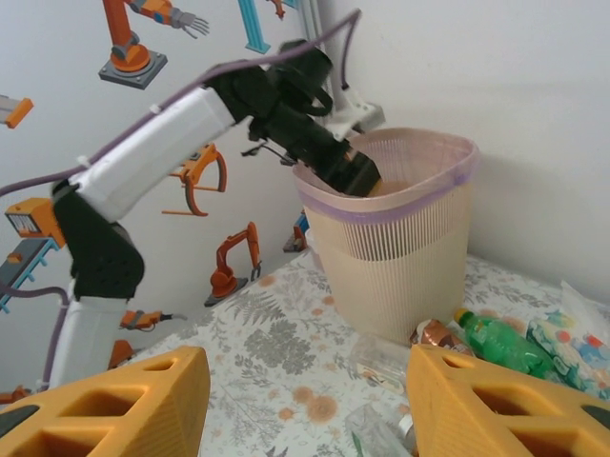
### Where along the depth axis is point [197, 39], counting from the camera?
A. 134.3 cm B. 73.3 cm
B

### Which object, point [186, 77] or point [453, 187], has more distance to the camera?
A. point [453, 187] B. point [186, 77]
B

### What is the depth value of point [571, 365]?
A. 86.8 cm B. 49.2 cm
B

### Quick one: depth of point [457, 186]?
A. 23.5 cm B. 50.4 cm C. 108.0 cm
B

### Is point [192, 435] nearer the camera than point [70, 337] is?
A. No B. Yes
B

